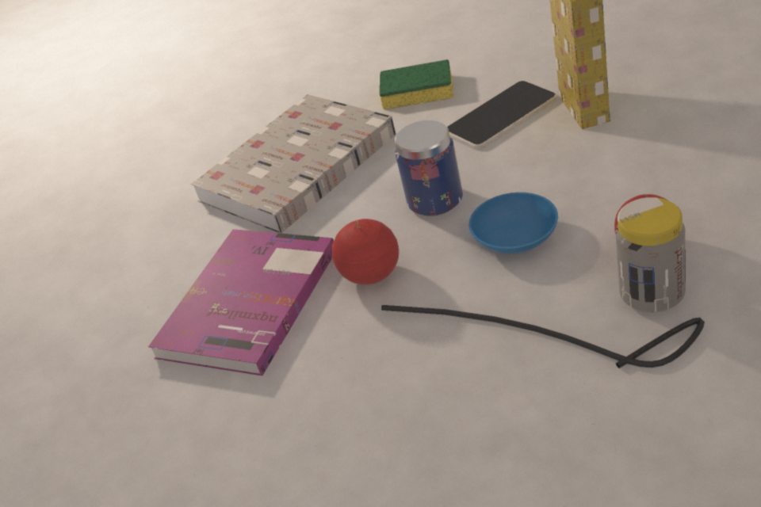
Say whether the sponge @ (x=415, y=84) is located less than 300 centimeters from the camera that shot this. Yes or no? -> yes
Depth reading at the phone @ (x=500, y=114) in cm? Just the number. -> 134
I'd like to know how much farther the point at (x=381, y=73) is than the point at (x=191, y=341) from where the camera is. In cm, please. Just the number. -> 37
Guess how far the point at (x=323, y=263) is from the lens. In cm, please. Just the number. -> 116
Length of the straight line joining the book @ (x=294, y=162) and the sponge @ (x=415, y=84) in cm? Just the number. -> 23
